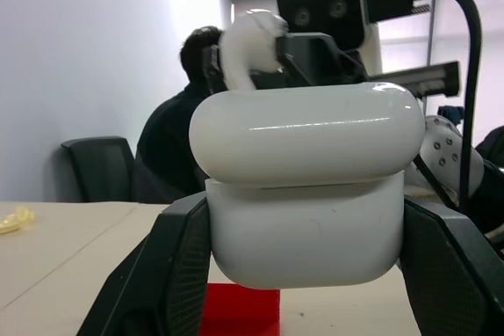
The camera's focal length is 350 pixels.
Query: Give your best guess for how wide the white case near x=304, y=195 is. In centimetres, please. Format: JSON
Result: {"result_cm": 4.9}
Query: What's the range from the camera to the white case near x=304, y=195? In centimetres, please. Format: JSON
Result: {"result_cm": 8.3}
